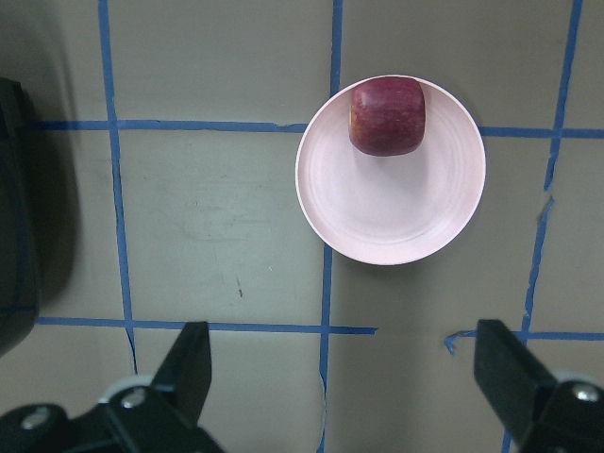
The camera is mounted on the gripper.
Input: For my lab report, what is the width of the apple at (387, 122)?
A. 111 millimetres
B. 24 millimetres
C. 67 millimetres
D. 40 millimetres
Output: C
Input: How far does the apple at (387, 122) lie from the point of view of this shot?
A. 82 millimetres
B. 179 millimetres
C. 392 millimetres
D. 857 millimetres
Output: C
